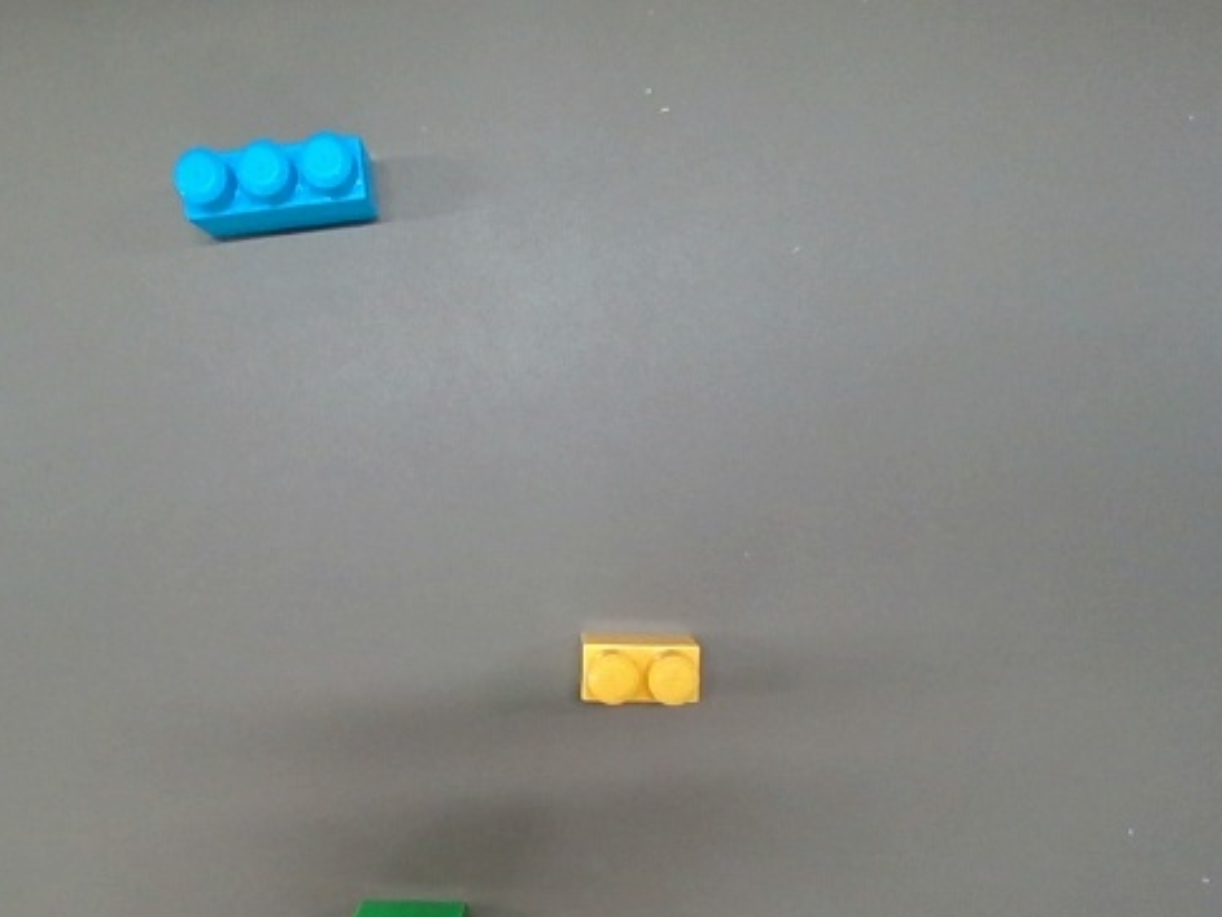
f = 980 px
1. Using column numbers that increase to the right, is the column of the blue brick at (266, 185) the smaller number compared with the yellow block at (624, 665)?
Yes.
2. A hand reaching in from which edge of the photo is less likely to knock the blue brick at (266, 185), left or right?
Right.
